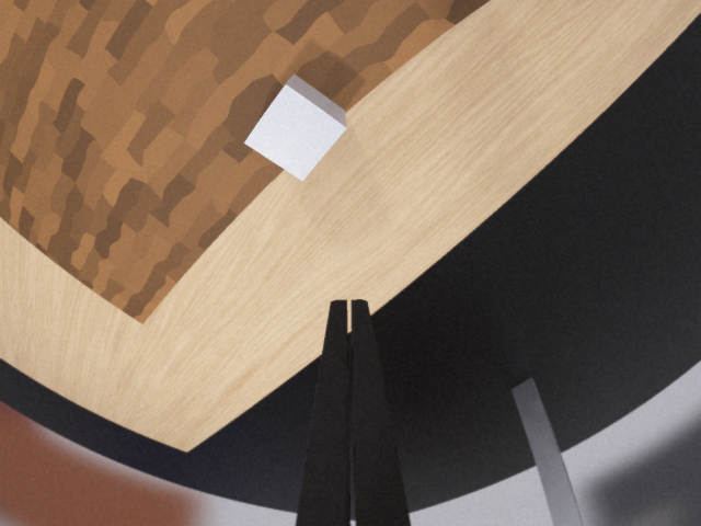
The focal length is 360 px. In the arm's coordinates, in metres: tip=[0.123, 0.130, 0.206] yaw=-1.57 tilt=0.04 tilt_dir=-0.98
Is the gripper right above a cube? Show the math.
Cube: pixel (298, 128)
Going straight down, the gripper lands at: (339, 140)
Error right in the image ≈ -0.023 m
Error up in the image ≈ 0.022 m
Image right, in the arm's axes = (cos(yaw), sin(yaw)) = (cos(-1.57), sin(-1.57)) = (0.001, -1.000)
Image up, in the arm's axes = (-sin(yaw), cos(yaw)) = (1.000, 0.001)
Move = error right × image right + error up × image up = -0.023 × (0.001, -1.000) + 0.022 × (1.000, 0.001) = (0.022, 0.023) m
New position = tip + move = (0.123, 0.130) + (0.022, 0.023) = (0.145, 0.153) m
Length of the move = √(0.022² + 0.023²) = 0.032 m
Lined up (within 0.02 m)? 0.032 ≥ 0.02, so no
